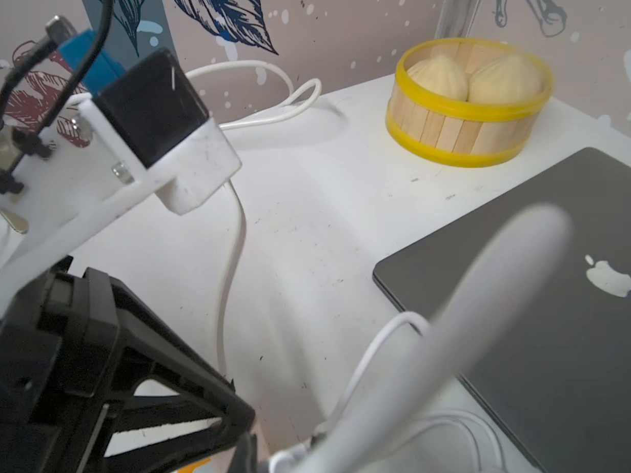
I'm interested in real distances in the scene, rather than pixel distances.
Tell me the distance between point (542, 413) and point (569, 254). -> Approximately 143mm.
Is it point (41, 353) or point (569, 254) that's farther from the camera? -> Point (569, 254).
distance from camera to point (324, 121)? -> Approximately 454mm.
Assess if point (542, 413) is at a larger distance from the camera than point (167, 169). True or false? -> True.
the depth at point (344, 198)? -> Approximately 363mm.
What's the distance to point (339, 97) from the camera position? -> Approximately 496mm.
